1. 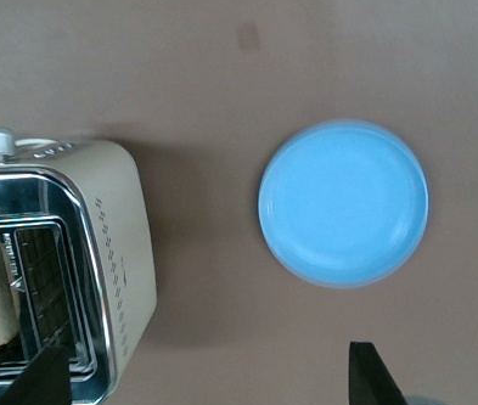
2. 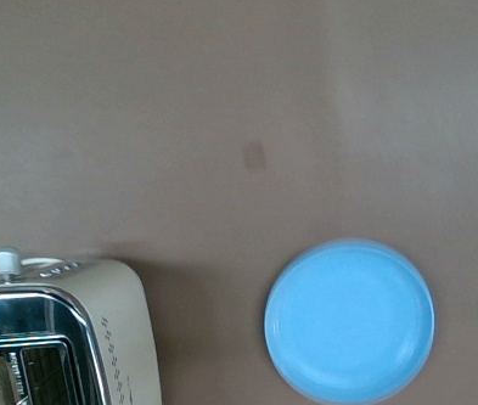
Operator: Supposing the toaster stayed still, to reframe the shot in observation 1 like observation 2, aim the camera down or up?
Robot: up
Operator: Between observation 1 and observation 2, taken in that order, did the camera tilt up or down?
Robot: up
